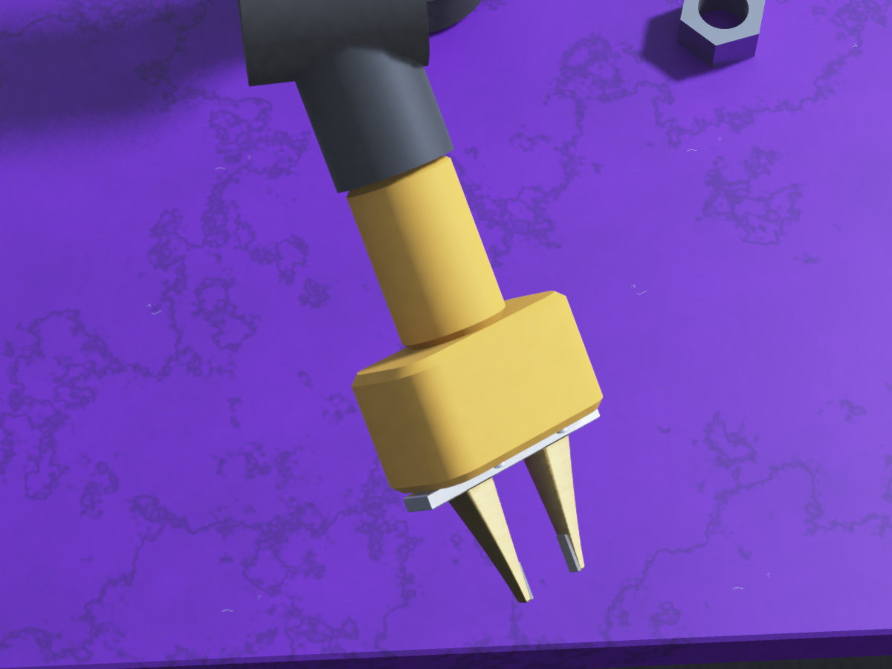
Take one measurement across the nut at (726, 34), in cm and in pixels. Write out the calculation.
True size ~ 3.9 cm
Edge pixels: (678, 34), (758, 34)
Size in the image = 758 - 678 = 80 px
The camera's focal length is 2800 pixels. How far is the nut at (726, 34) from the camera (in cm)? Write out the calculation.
Depth = focal length * true size / size in the image = 2800 * 3.9 / 80 = 136.5 cm
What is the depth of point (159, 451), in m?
1.265
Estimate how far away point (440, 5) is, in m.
1.347
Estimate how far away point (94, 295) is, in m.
1.301
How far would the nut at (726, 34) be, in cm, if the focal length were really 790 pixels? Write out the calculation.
Depth = focal length * true size / size in the image = 790 * 3.9 / 80 = 38.5 cm
